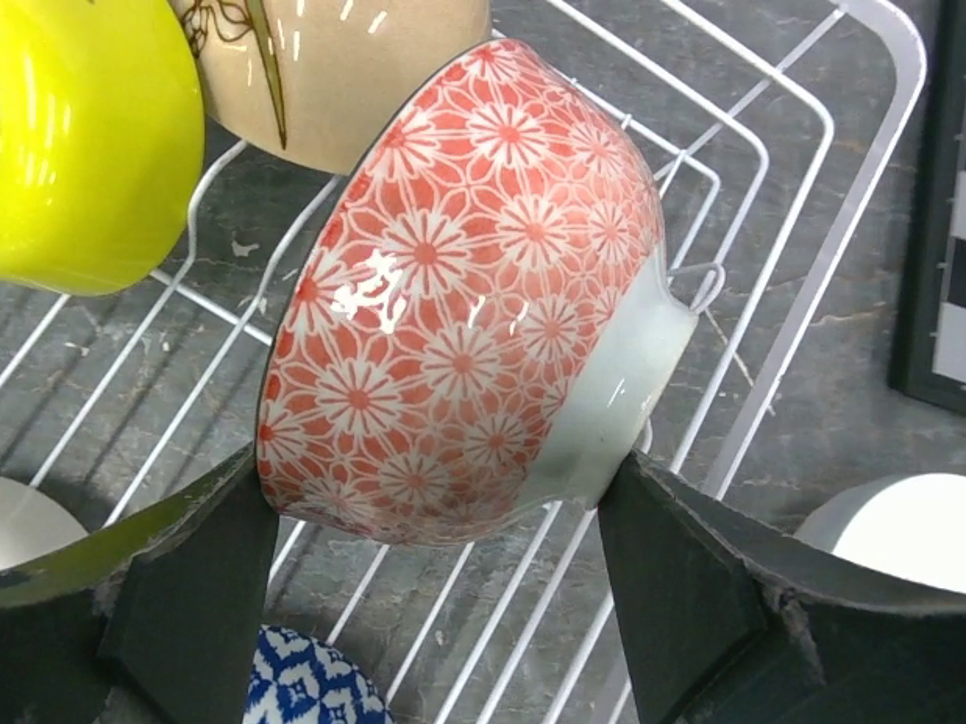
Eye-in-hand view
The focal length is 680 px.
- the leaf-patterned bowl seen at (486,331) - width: 65 mm
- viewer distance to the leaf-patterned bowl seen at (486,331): 106 mm
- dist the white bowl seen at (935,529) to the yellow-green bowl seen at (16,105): 334 mm
